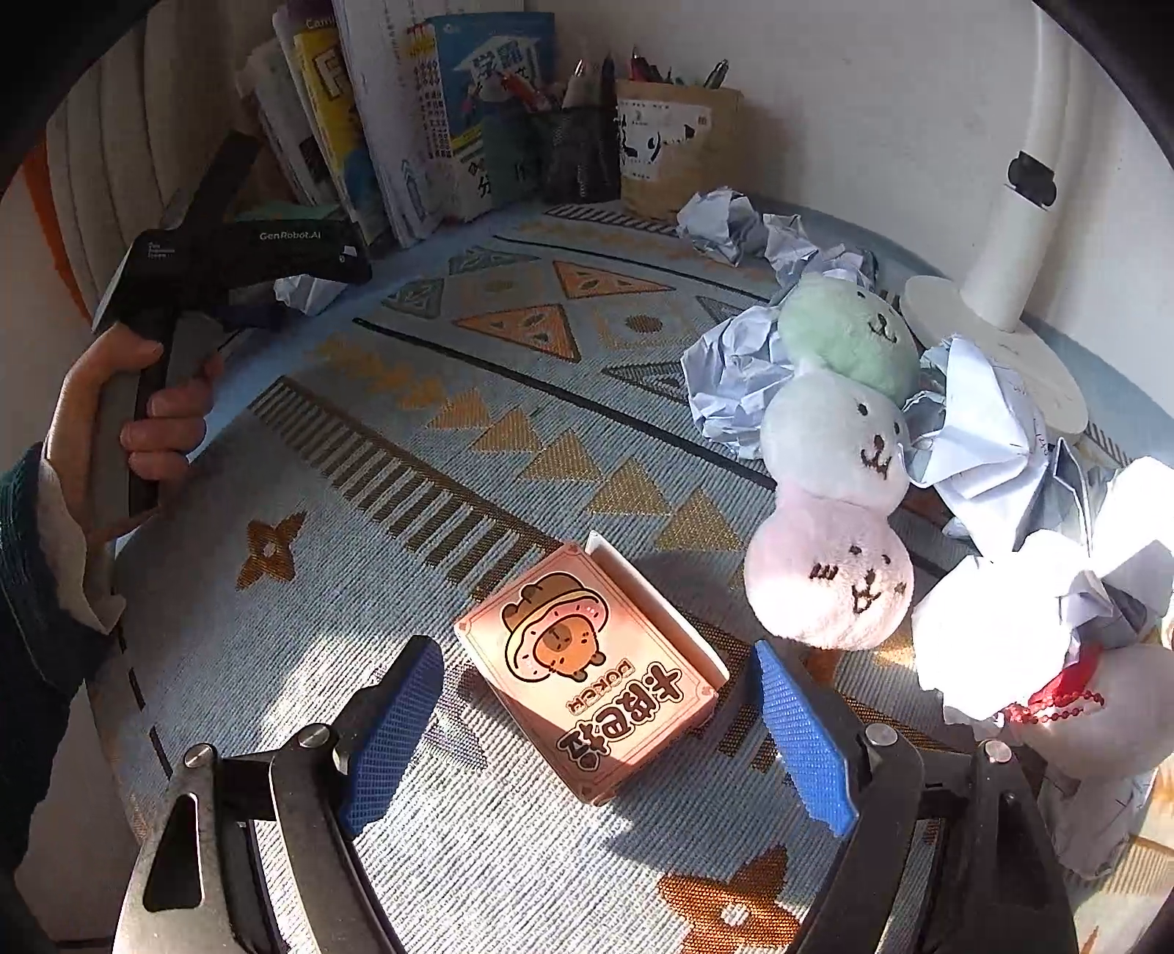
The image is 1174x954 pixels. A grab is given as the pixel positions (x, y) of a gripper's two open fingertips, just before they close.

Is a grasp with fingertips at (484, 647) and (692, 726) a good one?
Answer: No

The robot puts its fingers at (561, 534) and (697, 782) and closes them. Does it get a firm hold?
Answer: Yes

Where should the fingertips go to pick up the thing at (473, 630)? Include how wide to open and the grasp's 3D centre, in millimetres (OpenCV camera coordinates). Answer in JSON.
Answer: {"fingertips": [[525, 566], [685, 779]], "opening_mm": 75, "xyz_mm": [2, 39, 115]}

